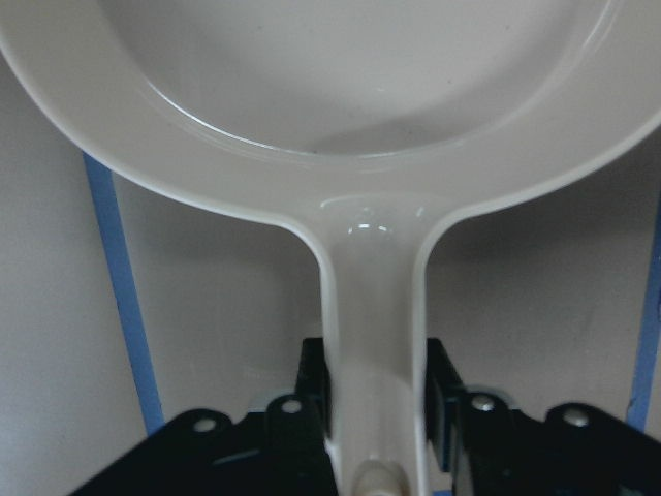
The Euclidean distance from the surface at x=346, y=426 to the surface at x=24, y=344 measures 17 cm.
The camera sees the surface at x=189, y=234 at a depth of 21 cm.
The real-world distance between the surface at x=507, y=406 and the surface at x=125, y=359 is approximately 18 cm.
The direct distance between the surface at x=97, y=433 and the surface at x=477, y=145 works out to 22 cm.
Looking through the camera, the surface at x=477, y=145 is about 19 cm away.
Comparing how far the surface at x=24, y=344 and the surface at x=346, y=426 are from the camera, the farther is the surface at x=24, y=344.
